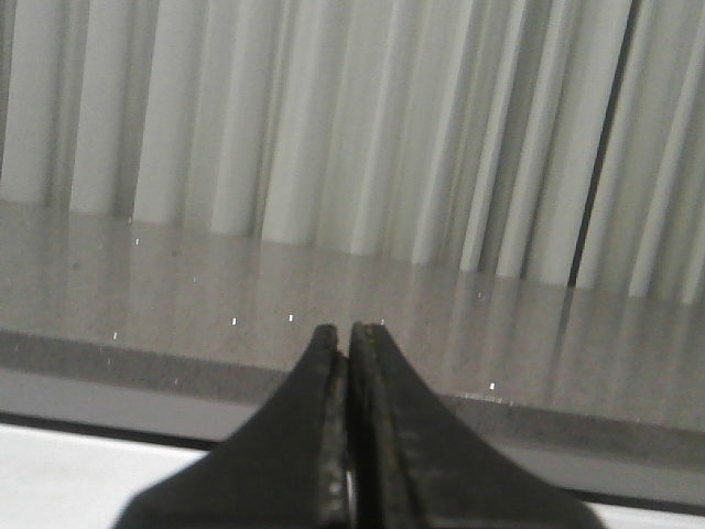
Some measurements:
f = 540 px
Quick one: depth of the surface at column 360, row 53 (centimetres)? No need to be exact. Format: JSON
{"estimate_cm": 112}

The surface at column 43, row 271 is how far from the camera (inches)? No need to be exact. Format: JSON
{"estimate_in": 28}

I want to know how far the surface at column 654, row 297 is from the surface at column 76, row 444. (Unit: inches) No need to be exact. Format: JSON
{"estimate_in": 46}

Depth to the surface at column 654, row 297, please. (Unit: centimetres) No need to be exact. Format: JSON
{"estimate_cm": 122}

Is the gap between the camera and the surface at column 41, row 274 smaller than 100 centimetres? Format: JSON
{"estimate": true}

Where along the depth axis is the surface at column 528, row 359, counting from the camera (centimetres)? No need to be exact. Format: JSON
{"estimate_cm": 67}

